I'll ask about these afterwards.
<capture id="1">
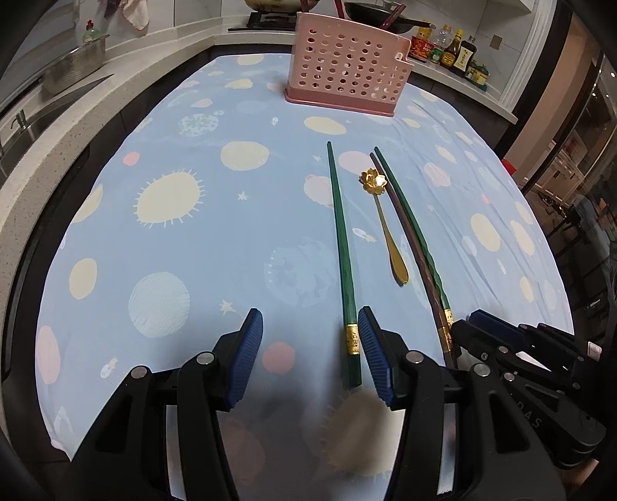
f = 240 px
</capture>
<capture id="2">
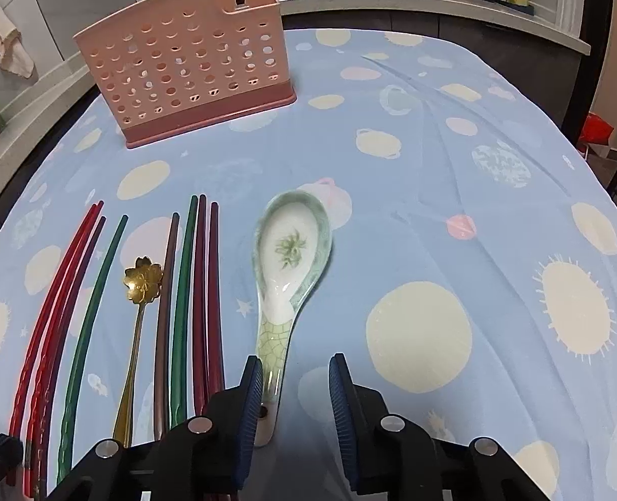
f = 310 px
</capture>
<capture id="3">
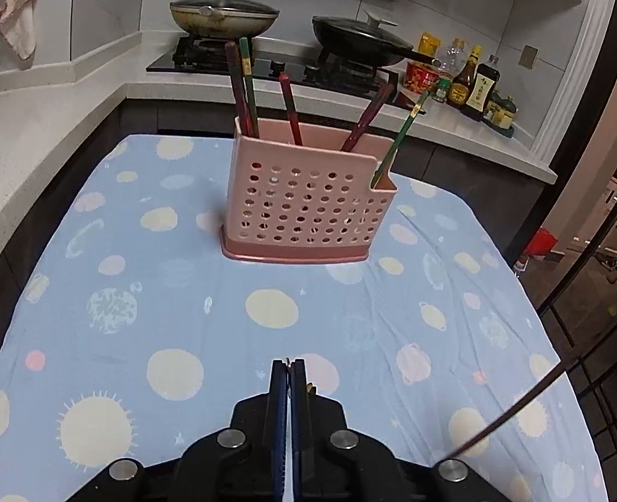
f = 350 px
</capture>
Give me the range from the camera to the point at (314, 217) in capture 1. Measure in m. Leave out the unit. 0.190
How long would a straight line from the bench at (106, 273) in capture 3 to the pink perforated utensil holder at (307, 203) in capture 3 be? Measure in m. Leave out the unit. 0.222
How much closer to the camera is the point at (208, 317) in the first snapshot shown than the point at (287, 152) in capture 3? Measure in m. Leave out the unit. 0.179
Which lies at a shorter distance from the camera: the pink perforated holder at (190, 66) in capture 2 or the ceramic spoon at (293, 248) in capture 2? ceramic spoon
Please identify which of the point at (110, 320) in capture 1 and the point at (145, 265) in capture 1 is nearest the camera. point at (110, 320) in capture 1
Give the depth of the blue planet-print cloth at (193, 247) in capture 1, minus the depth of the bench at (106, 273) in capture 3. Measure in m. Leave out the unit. -0.160
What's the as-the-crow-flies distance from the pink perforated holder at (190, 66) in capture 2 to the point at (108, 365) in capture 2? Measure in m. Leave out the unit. 0.246
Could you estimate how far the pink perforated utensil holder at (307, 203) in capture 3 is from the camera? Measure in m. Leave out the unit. 0.359
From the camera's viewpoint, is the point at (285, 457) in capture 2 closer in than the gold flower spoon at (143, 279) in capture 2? Yes
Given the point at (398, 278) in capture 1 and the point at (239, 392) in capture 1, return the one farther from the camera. point at (398, 278) in capture 1
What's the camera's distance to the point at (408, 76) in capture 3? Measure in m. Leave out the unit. 1.163
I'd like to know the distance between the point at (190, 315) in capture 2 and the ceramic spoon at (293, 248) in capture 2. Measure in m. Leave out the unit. 0.065
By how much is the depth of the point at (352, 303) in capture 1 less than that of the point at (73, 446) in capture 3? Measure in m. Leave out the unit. 0.036
